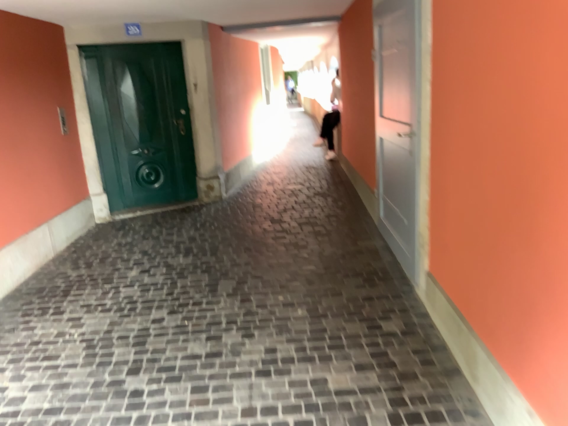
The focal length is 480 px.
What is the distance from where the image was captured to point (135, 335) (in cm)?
294

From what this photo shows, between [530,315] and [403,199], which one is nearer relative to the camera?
[530,315]

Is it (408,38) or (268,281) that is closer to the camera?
(408,38)

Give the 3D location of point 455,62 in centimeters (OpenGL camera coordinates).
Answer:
(85, 73, -230)

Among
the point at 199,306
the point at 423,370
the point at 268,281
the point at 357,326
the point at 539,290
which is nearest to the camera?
the point at 539,290

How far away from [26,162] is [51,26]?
1304mm

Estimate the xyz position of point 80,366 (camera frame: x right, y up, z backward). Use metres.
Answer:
(-1.11, -0.85, -2.64)

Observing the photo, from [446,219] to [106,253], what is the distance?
319 centimetres

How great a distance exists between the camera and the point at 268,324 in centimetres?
297

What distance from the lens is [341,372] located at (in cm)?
243

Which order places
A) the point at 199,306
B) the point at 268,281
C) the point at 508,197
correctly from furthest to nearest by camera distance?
the point at 268,281, the point at 199,306, the point at 508,197

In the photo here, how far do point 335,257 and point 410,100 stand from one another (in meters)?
1.48

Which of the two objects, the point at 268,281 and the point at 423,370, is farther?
the point at 268,281

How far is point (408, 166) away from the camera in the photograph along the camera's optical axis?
3.31 m

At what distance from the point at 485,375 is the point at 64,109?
4363 mm

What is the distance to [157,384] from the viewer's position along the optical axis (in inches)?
95.7

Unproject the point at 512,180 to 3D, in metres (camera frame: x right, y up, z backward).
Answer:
(0.86, 0.12, -1.75)

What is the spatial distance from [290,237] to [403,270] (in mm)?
1284

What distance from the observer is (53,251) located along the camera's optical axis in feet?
14.1

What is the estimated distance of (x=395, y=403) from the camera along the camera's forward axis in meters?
2.17

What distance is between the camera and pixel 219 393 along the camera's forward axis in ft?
7.66

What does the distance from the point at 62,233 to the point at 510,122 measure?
157 inches

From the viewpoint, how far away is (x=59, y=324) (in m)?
3.16
